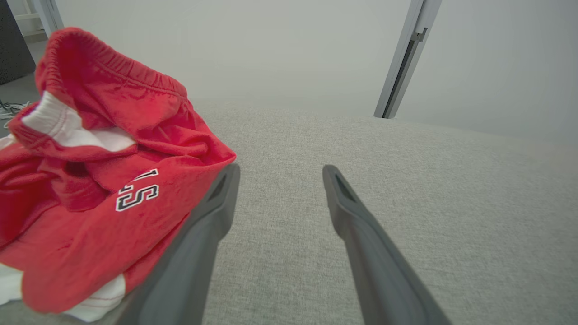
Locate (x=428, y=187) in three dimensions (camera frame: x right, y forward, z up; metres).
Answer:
(0.155, 0.243, -0.034)

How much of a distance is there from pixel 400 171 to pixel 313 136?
0.122 metres

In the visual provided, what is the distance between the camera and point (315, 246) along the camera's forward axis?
18.2 centimetres

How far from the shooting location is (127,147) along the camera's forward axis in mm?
164

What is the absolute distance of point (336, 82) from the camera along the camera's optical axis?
2.148 feet

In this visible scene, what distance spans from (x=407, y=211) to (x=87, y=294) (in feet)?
0.815

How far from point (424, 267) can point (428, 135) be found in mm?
225

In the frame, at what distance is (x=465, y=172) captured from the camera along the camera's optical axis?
0.265 meters

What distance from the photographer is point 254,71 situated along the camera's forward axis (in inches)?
26.02

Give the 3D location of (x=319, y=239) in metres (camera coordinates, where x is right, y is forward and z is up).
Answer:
(0.027, 0.188, -0.070)

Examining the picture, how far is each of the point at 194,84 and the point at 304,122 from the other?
20.08 inches

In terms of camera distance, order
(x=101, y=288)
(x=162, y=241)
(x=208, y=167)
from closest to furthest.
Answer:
1. (x=101, y=288)
2. (x=162, y=241)
3. (x=208, y=167)

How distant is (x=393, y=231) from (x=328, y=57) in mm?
544

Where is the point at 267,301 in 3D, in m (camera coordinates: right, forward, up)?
(-0.015, 0.151, -0.100)

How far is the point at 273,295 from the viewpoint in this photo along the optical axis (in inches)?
6.04

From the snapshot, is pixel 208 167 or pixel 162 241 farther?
pixel 208 167

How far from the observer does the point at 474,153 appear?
0.977 ft

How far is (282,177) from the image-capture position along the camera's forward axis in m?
0.244

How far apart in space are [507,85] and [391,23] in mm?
402

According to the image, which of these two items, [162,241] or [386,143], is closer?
[162,241]

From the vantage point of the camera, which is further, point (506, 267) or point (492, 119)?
point (492, 119)

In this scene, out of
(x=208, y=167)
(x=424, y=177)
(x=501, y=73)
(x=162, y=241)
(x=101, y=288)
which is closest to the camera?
(x=101, y=288)

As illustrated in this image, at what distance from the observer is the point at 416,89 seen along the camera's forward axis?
656 mm
